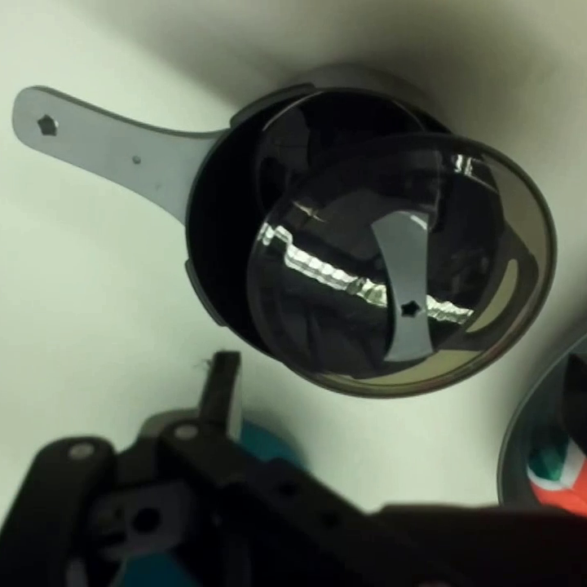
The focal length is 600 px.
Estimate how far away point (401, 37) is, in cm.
25.4
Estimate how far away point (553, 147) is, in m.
0.269
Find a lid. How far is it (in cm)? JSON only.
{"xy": [402, 255], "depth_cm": 20.3}
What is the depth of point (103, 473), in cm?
10.4
